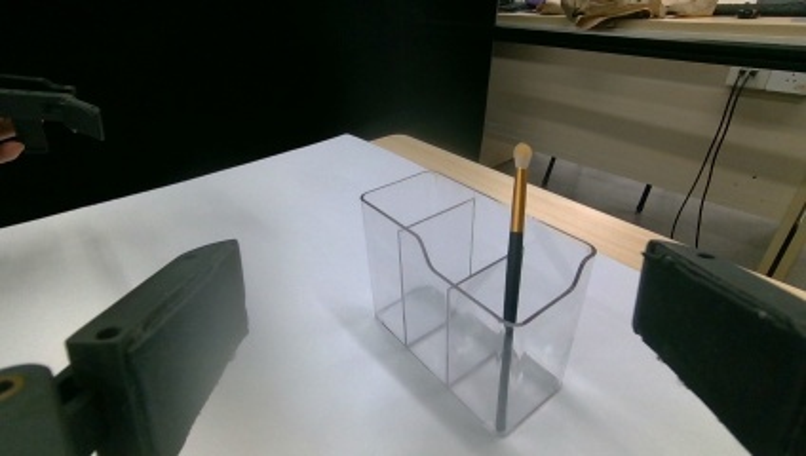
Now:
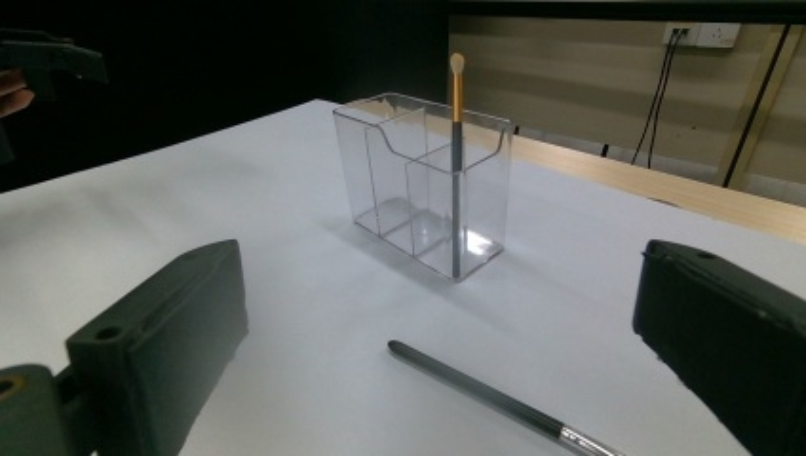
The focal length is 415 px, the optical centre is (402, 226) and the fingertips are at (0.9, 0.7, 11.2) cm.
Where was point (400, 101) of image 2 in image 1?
[442, 185]
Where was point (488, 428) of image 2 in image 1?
out of view
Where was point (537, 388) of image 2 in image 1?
out of view
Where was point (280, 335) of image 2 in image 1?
out of view
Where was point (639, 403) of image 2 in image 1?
out of view
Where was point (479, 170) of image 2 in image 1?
[546, 314]
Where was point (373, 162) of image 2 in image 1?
[405, 262]
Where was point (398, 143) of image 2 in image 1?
[438, 256]
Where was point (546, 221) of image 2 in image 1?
[613, 343]
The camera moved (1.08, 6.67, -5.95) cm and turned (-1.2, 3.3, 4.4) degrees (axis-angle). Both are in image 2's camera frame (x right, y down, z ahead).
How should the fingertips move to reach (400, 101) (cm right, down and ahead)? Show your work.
Same point in image 1: (442, 185)
Lens distortion: small
Corrected for the turn = (442, 185) rotated by (1.2, -3.3, -4.4) degrees = (414, 174)
Disparity in y = 174 - 101 = 73 px
Pixels from centre = 174 - 226 = -52 px
Depth = (focal length * move down - pixels from centre * move ahead) / disparity = (415 * 6.67 - (-52) * (-5.95)) / 73 = (2768.05 - 309.4) / 73 = 2458.65 / 73 = 33.7 cm
Right of the camera = (x - centre x) * depth / focal length = (400 - 402) * 33.7 / 415 = -0.2 cm
Down from the camera = (y - centre y) * depth / focal length = (101 - 226) * 33.7 / 415 = -10.2 cm
Offset = (right, down, depth) - fingertips = (-0.2, -10.2, 33.7) - (0.9, 0.7, 11.2) = (-1.1, -10.9, 22.5) cm
If I closed now, would that point be between the fingertips? no
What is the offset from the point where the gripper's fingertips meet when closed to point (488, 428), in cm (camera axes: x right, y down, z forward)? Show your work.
Same point in image 1: out of view, so can't triangulate
Estimated depth: about 19.8 cm
Right of the camera = (x - centre x) * depth / focal length = (488 - 402) * 19.8 / 415 = 4.1 cm
Down from the camera = (y - centre y) * depth / focal length = (428 - 226) * 19.8 / 415 = 9.6 cm
Offset = (right, down, depth) - fingertips = (4.1, 9.6, 19.8) - (0.9, 0.7, 11.2) = (3.2, 8.9, 8.6) cm
If I closed now, would that point be between the fingertips? no
